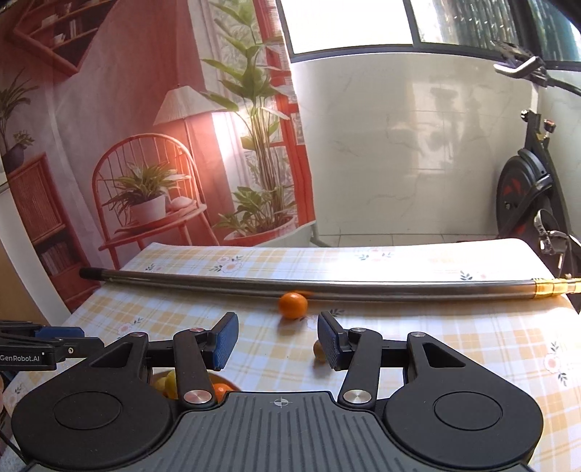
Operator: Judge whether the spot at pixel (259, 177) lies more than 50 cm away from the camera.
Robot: Yes
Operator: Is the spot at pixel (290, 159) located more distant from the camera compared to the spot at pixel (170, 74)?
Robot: Yes
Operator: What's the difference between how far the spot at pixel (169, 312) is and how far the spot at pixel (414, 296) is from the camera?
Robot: 9.7 cm
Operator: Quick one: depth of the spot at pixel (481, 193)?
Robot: 114.6 cm
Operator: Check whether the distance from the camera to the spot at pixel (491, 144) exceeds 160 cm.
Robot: No
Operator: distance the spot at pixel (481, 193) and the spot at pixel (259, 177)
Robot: 118.4 cm
